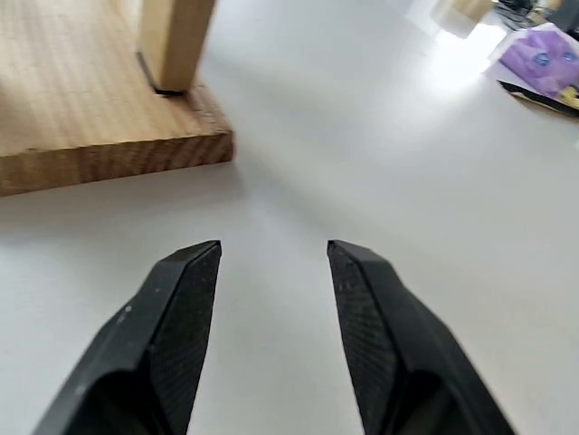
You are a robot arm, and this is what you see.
far object the point at (14, 194) vs the point at (103, 24) = the point at (103, 24)
far object the point at (237, 190) vs the point at (213, 275) = the point at (237, 190)
far object the point at (537, 86) vs the point at (32, 198) = the point at (537, 86)
